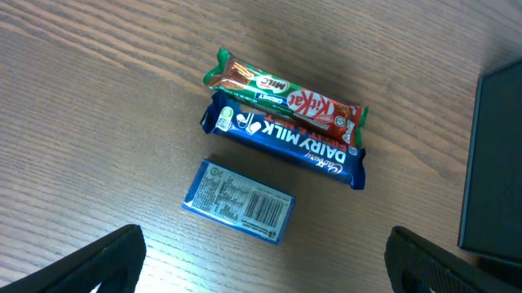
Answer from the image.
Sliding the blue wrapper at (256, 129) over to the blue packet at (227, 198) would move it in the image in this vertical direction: down.
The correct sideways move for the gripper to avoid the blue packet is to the right.
